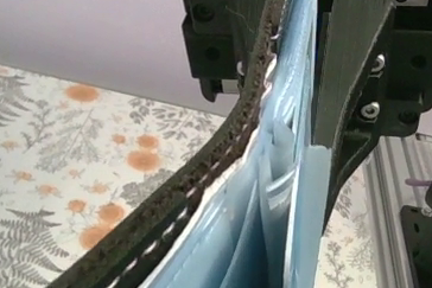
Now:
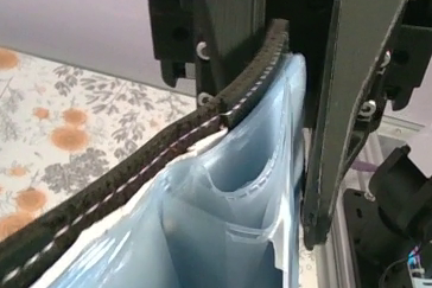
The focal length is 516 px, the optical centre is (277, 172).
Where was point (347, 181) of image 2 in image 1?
[404, 199]
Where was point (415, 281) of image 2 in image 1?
out of view
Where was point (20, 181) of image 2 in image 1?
[101, 197]
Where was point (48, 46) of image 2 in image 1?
[122, 83]
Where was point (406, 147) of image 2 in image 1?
out of view
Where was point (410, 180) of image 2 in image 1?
out of view
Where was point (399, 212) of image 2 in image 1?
out of view
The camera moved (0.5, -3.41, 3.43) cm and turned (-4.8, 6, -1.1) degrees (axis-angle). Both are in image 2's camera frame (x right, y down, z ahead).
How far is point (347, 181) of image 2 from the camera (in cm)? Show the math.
Same point in image 1: (404, 199)
Lens distortion: small
With the camera's turn undone = (404, 199) rotated by (4.8, -6, 1.1) degrees = (348, 157)
Disparity in y = 157 − 181 = -24 px
Pixels from centre = 157 − 172 = -15 px
Depth = (focal length × move down − pixels from centre × move ahead) ÷ disparity = (516 × (-3.41) − (-15) × 3.43) ÷ (-24) = (-1759.56 − (-51.45)) ÷ (-24) = -1708.11 ÷ (-24) = 71.2 cm
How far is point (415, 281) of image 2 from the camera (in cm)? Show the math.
Same point in image 1: out of view, so can't triangulate
Depth by eye ≈ 62.3 cm
